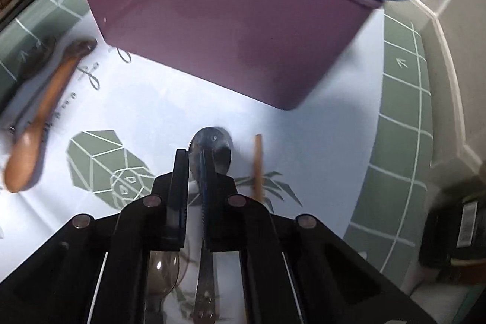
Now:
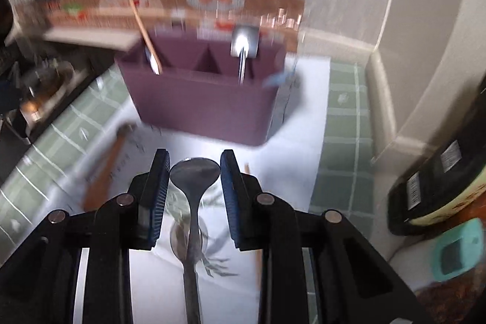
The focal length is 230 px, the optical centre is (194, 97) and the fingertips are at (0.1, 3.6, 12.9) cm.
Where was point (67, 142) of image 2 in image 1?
[1, 68]
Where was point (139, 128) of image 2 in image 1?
[98, 52]
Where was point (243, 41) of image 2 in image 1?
out of view
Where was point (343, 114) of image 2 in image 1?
[403, 87]
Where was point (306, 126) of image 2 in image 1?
[358, 89]
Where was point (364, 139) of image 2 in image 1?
[425, 132]
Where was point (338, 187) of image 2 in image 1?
[392, 197]
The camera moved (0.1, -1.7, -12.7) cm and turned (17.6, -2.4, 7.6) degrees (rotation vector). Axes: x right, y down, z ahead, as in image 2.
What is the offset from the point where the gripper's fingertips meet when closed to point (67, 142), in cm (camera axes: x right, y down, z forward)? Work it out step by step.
Match in image 1: (1, 68)
Lens distortion: too large to triangulate
Depth by eye ≈ 30.7 cm
Right of the camera ≈ -19.4 cm
Down from the camera ≈ 7.0 cm
Offset = (right, down, depth) - fingertips = (-19.4, 7.0, 30.7) - (0.1, 3.6, 12.9) = (-19.5, 3.4, 17.8) cm
If I closed now, would that point be between the fingertips? no
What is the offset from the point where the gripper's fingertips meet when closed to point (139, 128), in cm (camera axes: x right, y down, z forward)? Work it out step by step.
Match in image 1: (98, 52)
Lens distortion: too large to triangulate
Depth by eye ≈ 32.2 cm
Right of the camera ≈ -8.0 cm
Down from the camera ≈ 4.6 cm
Offset = (right, down, depth) - fingertips = (-8.0, 4.6, 32.2) - (0.1, 3.6, 12.9) = (-8.1, 1.0, 19.3) cm
If I closed now, would that point be between the fingertips? no
